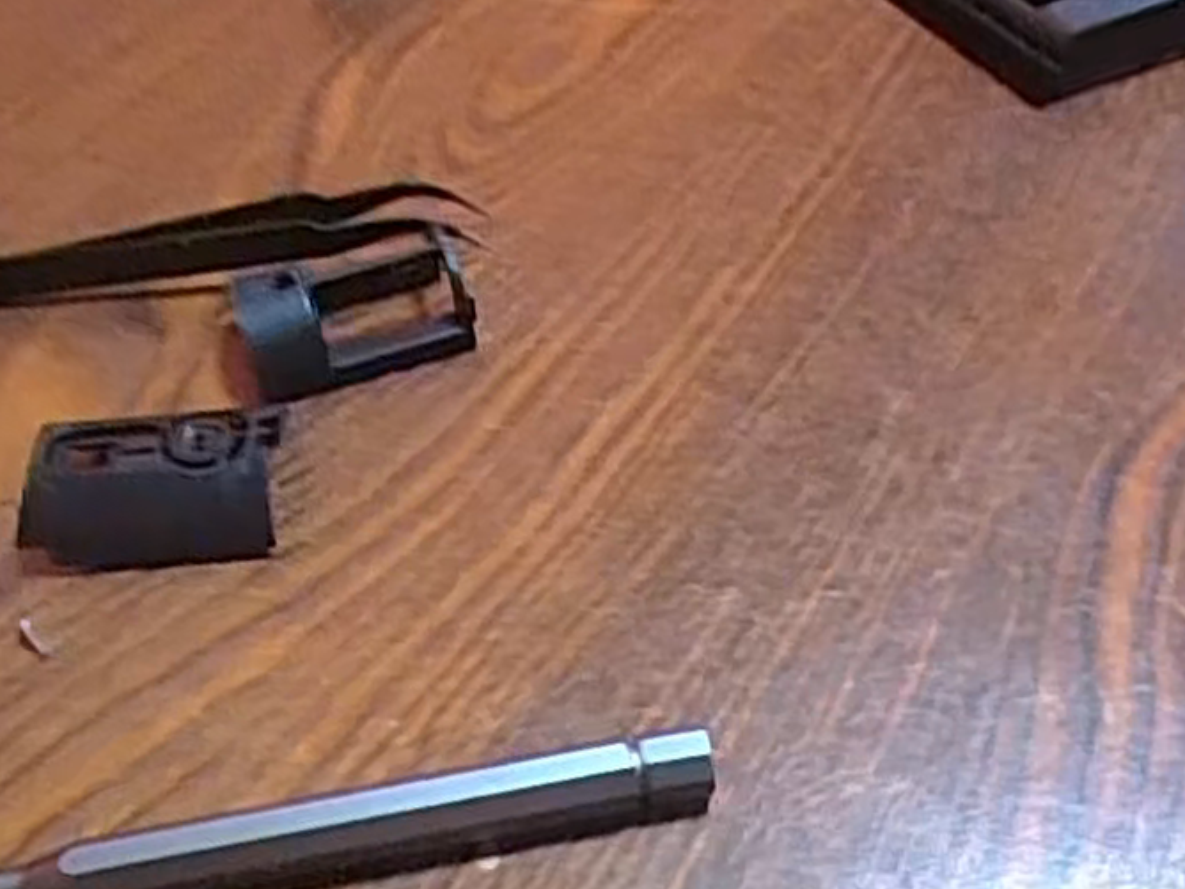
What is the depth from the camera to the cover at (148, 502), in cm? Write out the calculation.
Edges: (19, 503), (269, 484)
Actual span across the line of sight ≈ 4.4 cm
Apparent span = √((269 − 19)² + (503 − 484)²) = 251 px
Focal length ≈ 1380 px
Distance = focal length × actual span ÷ apparent span = 1380 × 4.4 ÷ 251 = 24.2 cm
